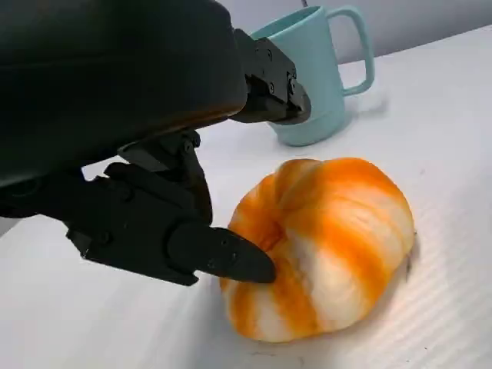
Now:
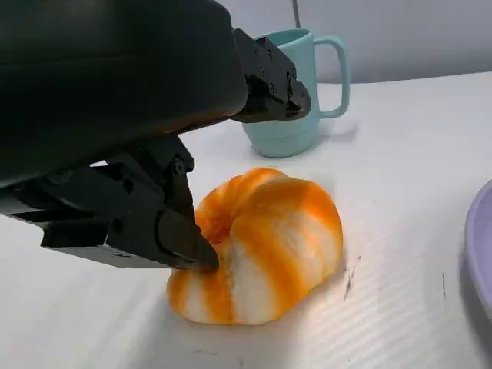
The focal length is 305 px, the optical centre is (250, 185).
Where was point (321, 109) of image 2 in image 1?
[345, 86]
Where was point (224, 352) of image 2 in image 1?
[283, 352]
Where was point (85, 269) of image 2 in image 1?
[131, 283]
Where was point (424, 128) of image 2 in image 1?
[464, 86]
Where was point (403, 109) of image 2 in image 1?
[434, 72]
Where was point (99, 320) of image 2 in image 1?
[150, 332]
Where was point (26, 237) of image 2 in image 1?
[73, 261]
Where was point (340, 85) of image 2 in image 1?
[360, 62]
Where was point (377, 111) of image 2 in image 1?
[405, 79]
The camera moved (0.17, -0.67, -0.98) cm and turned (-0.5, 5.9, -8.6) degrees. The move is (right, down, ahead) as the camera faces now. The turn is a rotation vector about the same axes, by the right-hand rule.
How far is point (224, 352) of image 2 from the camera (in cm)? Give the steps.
Match in image 1: (283, 352)
Lens distortion: small
Corrected for the turn = (283, 352) rotated by (0.5, -5.9, 8.6) degrees = (227, 349)
Parallax in x = 227 − 224 = 3 px, too small to triangulate
Depth by eye ≈ 14.6 cm
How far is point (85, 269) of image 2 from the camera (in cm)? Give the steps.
Match in image 1: (131, 283)
Lens distortion: small
Corrected for the turn = (131, 283) rotated by (0.5, -5.9, 8.6) degrees = (80, 263)
Parallax in y = 263 − 269 = -6 px, too small to triangulate
Depth by eye ≈ 22.3 cm
